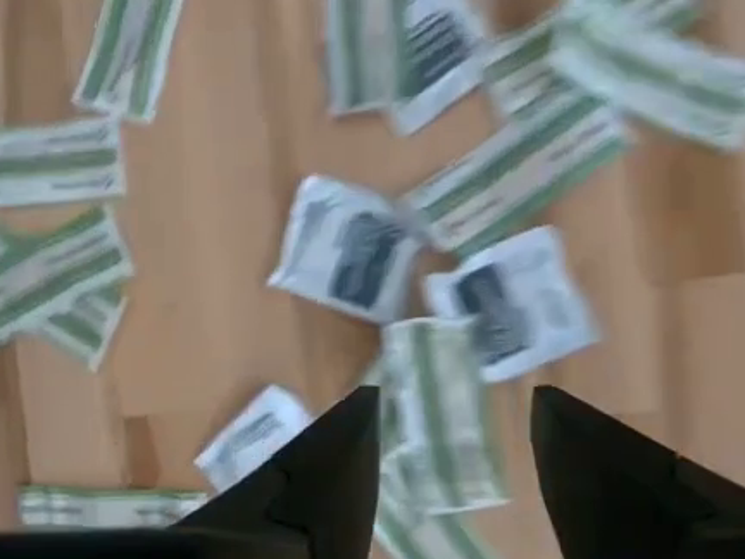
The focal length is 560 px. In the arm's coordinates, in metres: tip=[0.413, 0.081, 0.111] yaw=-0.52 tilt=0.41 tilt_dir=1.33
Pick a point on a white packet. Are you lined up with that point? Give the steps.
White packet: at (509, 285)
Going straight down, the gripper lands at: (471, 369)
Error right in the picture ≈ 0.015 m
Error up in the picture ≈ 0.033 m
Picture right, in the arm's axes = (cos(yaw), sin(yaw)) = (cos(-0.52), sin(-0.52)) = (0.868, -0.497)
Picture up, in the arm's axes = (-sin(yaw), cos(yaw)) = (0.497, 0.868)
Move = error right × picture right + error up × picture up = 0.015 × (0.868, -0.497) + 0.033 × (0.497, 0.868) = (0.029, 0.021) m
Goal = tip + move = (0.413, 0.081) + (0.029, 0.021) = (0.442, 0.102) m
Length of the move = √(0.029² + 0.021²) = 0.036 m
Lined up (within 0.02 m)? 0.036 ≥ 0.02, so no
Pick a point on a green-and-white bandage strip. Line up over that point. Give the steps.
Green-and-white bandage strip: at (544, 154)
Going straight down, the gripper lands at: (471, 369)
Error right in the picture ≈ 0.029 m
Error up in the picture ≈ 0.084 m
Picture right, in the arm's axes = (cos(yaw), sin(yaw)) = (cos(-0.52), sin(-0.52)) = (0.868, -0.497)
Picture up, in the arm's axes = (-sin(yaw), cos(yaw)) = (0.497, 0.868)
Move = error right × picture right + error up × picture up = 0.029 × (0.868, -0.497) + 0.084 × (0.497, 0.868) = (0.067, 0.058) m
Goal = tip + move = (0.413, 0.081) + (0.067, 0.058) = (0.480, 0.139) m
Length of the move = √(0.067² + 0.058²) = 0.089 m
Lined up already (within 0.02 m)? 0.089 ≥ 0.02, so no
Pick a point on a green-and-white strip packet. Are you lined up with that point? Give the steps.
Green-and-white strip packet: at (118, 92)
Going straight down, the gripper lands at: (471, 369)
Error right in the picture ≈ -0.146 m
Error up in the picture ≈ 0.114 m
Picture right, in the arm's axes = (cos(yaw), sin(yaw)) = (cos(-0.52), sin(-0.52)) = (0.868, -0.497)
Picture up, in the arm's axes = (-sin(yaw), cos(yaw)) = (0.497, 0.868)
Move = error right × picture right + error up × picture up = -0.146 × (0.868, -0.497) + 0.114 × (0.497, 0.868) = (-0.070, 0.172) m
Goal = tip + move = (0.413, 0.081) + (-0.070, 0.172) = (0.343, 0.253) m
Length of the move = √((-0.070)² + 0.172²) = 0.186 m
Lined up (within 0.02 m)? 0.186 ≥ 0.02, so no
